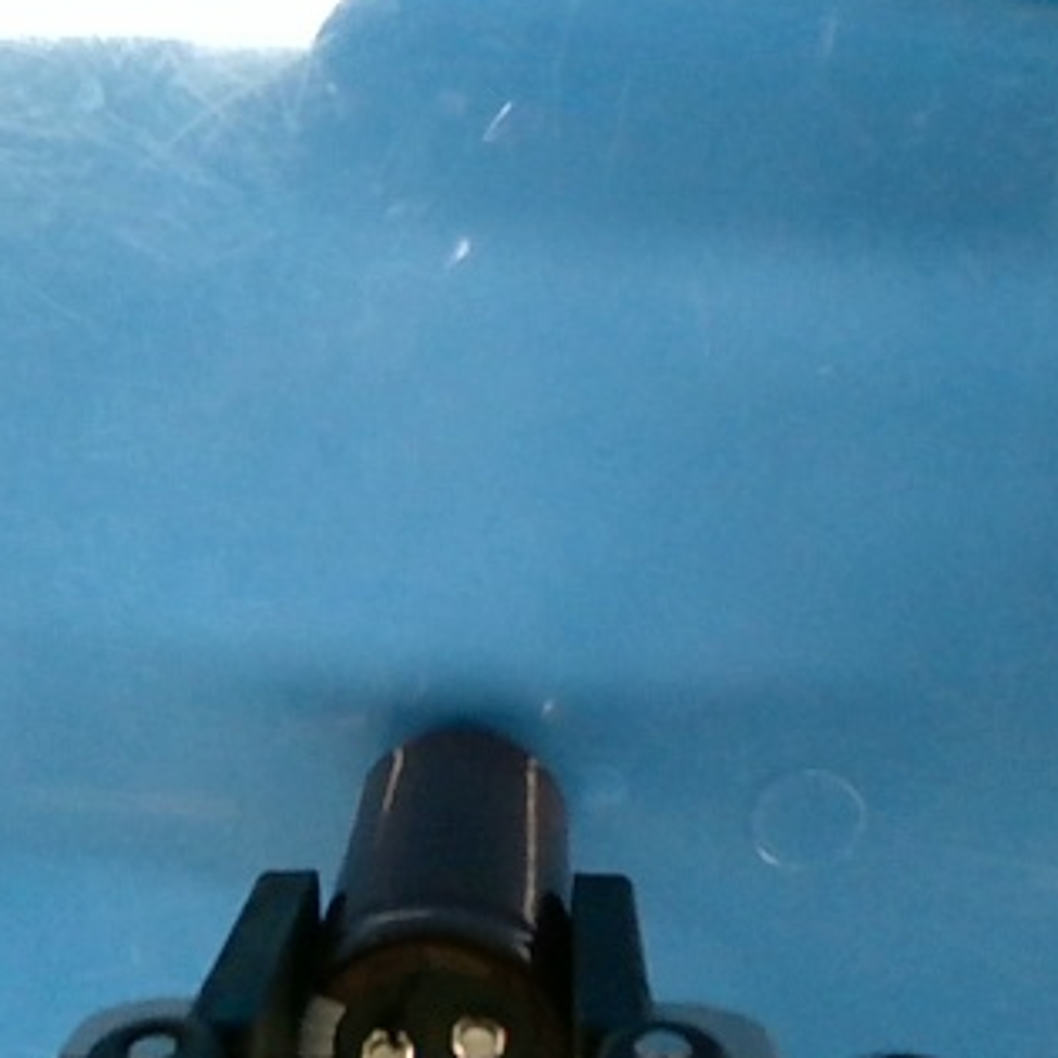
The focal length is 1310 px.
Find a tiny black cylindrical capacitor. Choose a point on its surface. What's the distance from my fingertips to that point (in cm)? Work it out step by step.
Where the fingertips would meet: at (439, 997), depth ≈ 16.4 cm
Tiny black cylindrical capacitor: at (438, 1012), depth ≈ 13.4 cm
Forward = object depth - fingertip depth = 13.4 - 16.4 = -3.0 cm
Right of the fingertips ≈ 0.2 cm
Down from the fingertips ≈ -1.0 cm
Distance = √(forward² + right² + down²) = √((-3.0)² + 0.2² + (-1.0)²) = 3.2 cm
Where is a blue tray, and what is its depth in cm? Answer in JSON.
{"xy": [827, 256], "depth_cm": 15.7}
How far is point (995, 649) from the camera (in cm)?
17.4
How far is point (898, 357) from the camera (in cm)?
16.1
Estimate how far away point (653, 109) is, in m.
0.15
